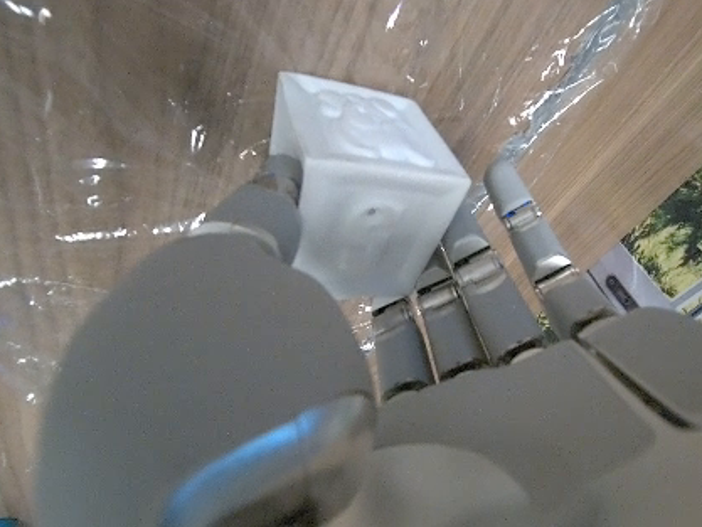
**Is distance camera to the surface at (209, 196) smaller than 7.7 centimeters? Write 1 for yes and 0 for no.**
0

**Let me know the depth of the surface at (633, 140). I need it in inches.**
Estimated at 9.4 inches.

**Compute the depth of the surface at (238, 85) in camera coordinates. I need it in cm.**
That's 13.3 centimeters.

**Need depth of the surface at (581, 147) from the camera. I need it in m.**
Around 0.224 meters.

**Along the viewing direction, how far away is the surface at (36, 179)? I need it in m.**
Around 0.136 meters.

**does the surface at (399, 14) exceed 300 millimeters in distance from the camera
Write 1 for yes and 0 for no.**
0

